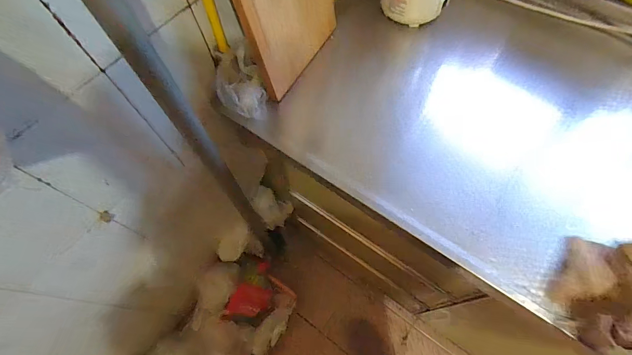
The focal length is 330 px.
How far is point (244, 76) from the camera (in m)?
0.50
